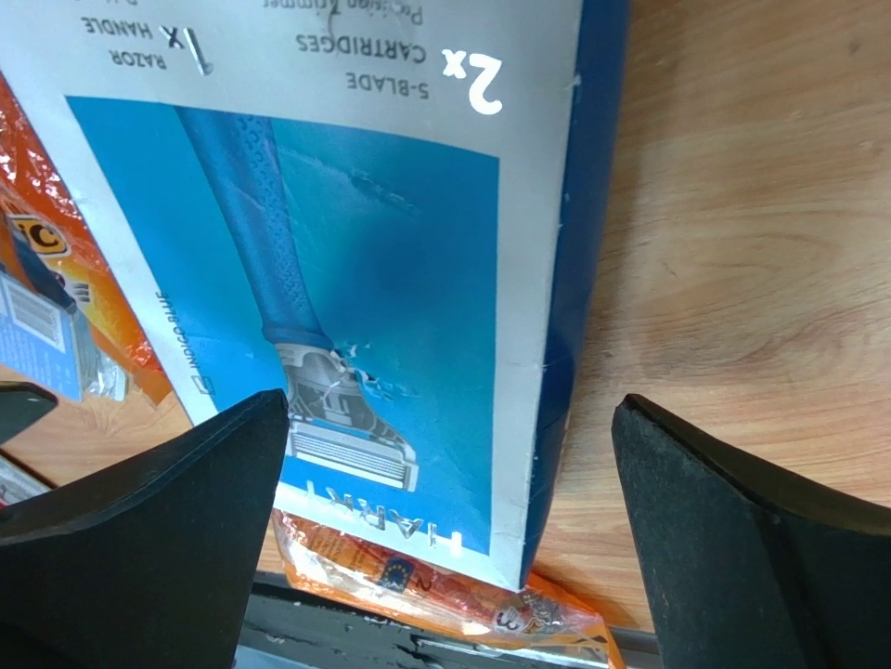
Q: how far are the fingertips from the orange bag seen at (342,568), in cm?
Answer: 14.2 cm.
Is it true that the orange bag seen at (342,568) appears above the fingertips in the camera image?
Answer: No.
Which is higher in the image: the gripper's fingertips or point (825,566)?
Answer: The gripper's fingertips.
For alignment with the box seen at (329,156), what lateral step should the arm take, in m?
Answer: 0.020 m left.
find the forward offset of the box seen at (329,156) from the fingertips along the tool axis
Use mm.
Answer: 9 mm.
